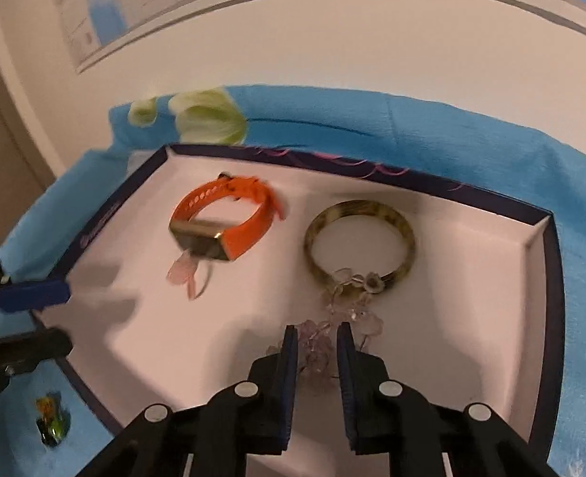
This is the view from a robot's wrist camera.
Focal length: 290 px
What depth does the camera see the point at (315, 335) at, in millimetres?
That's 131 mm.
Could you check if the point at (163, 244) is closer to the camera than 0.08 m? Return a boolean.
false
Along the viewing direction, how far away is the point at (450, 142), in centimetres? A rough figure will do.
Roughly 17 cm from the viewpoint.
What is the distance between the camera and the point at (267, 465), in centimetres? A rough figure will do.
Close to 10 cm.
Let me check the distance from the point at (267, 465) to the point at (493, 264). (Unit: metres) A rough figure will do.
It's about 0.15 m.
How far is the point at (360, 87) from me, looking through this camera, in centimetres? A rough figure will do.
The camera is 21 cm from the point at (360, 87).
